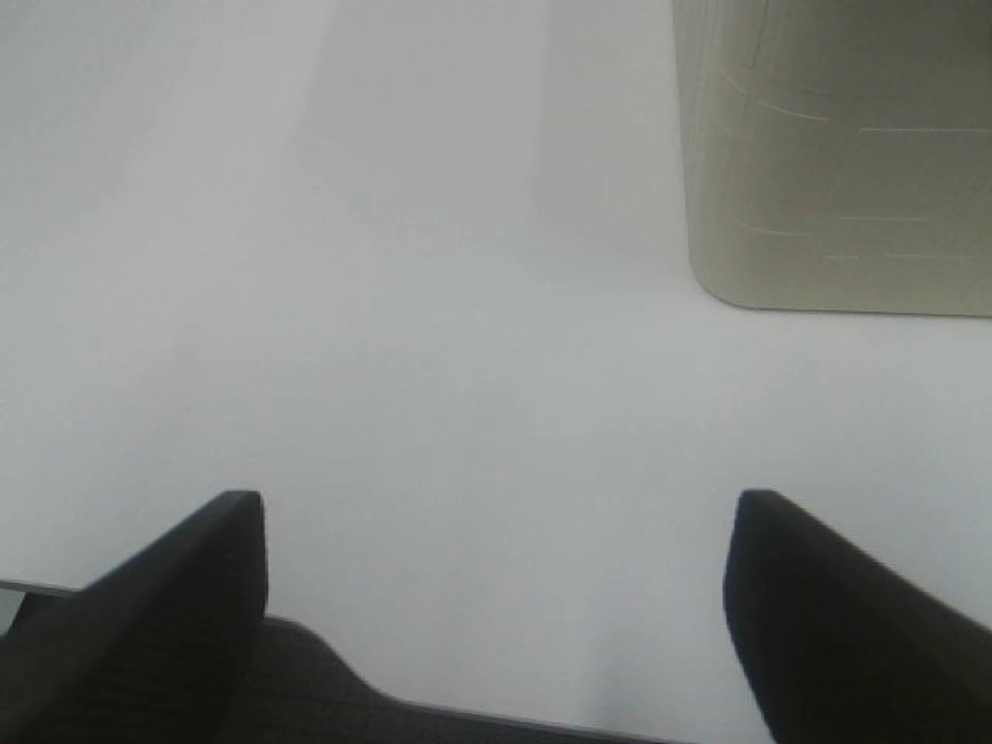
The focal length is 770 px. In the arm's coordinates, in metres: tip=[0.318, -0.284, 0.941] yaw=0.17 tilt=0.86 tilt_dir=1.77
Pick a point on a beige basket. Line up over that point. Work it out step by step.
Beige basket: pixel (837, 155)
Where the gripper would land: (500, 683)
Error right in the picture: about 0.130 m
Error up in the picture: about 0.176 m
Picture right, in the arm's axes = (cos(yaw), sin(yaw)) = (cos(0.17), sin(0.17)) = (0.986, 0.169)
Picture up, in the arm's axes = (-sin(yaw), cos(yaw)) = (-0.169, 0.986)
Move = error right * picture right + error up * picture up = 0.130 * (0.986, 0.169) + 0.176 * (-0.169, 0.986) = (0.098, 0.196) m
New position = tip + move = (0.318, -0.284) + (0.098, 0.196) = (0.416, -0.088) m
Length of the move = sqrt(0.098^2 + 0.196^2) = 0.219 m
Lined up before moving (within 0.02 m)? 0.219 >= 0.02, so no
